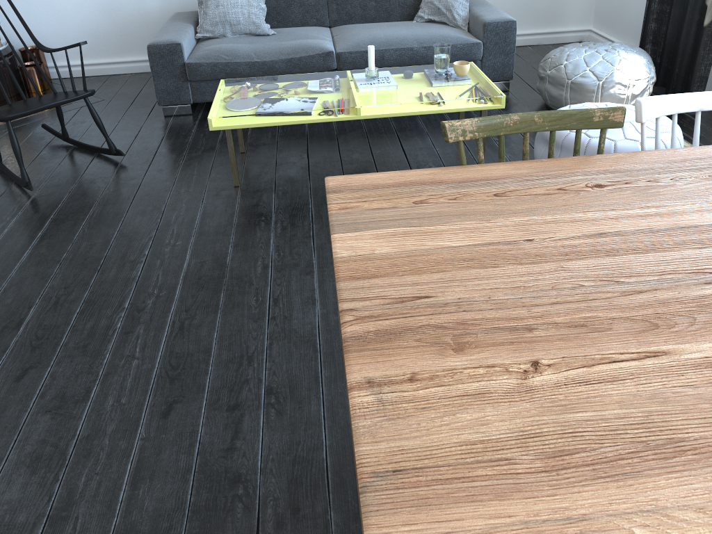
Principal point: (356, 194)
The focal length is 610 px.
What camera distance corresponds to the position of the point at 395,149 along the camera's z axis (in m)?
3.40

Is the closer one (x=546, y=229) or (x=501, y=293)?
(x=501, y=293)

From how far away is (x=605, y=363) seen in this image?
897 mm

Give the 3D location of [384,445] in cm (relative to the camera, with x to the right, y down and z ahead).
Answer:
(4, 32, 78)

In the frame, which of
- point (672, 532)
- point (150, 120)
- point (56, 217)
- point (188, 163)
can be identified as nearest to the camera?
point (672, 532)

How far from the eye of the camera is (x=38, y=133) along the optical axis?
152 inches

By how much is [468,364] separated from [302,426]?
0.95 meters

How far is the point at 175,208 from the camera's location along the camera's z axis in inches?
114

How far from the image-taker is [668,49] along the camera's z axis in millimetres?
3895

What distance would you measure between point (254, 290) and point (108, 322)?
0.52m

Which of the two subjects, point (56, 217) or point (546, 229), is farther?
point (56, 217)

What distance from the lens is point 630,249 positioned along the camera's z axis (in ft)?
3.79

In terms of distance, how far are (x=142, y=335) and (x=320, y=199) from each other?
1.09 meters

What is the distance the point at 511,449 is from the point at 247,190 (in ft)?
7.86

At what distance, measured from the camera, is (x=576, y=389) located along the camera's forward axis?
85 centimetres

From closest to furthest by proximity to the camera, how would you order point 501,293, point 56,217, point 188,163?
point 501,293, point 56,217, point 188,163

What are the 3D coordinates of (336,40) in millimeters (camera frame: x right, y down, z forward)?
(-131, -1047, 4181)

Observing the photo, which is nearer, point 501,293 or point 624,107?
point 501,293

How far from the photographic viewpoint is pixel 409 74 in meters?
12.4

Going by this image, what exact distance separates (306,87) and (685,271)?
1146 centimetres

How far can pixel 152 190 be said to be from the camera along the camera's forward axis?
3.08 m

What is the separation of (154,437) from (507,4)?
4412 mm

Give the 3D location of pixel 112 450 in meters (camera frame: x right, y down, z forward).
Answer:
(-0.67, 0.70, 1.67)
